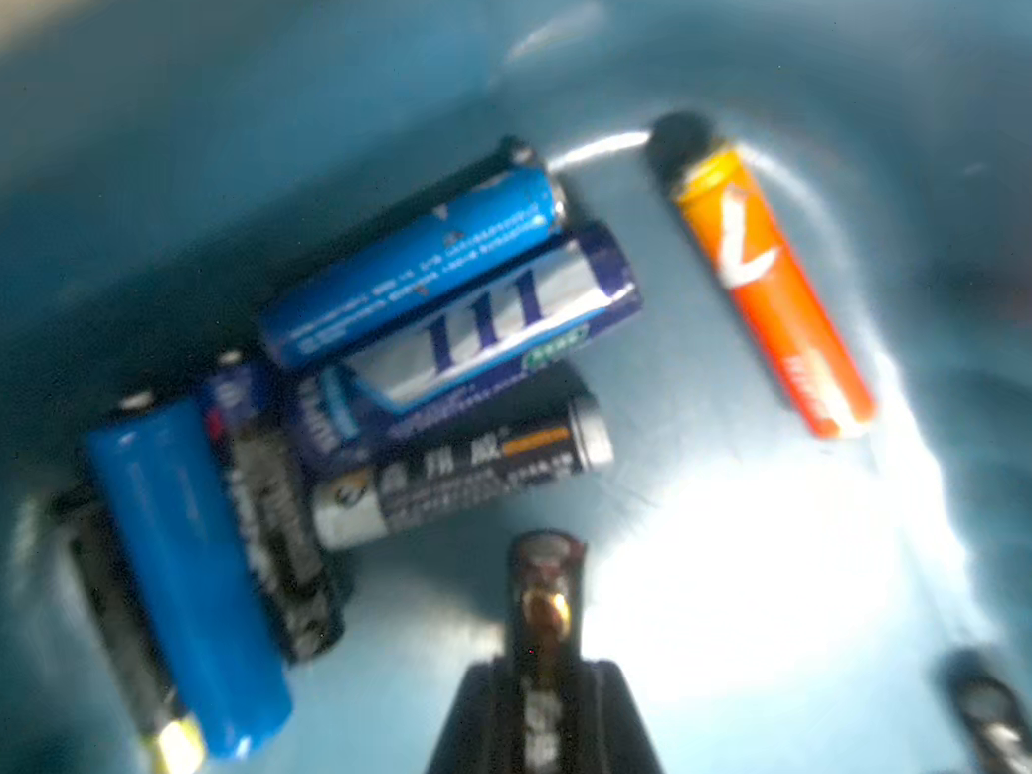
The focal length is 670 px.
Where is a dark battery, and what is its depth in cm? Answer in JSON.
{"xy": [527, 451], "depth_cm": 9.3}
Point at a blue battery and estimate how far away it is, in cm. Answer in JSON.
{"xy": [149, 455], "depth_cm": 8.5}
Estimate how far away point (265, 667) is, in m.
0.093
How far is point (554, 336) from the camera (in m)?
0.086
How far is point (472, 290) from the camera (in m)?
0.086
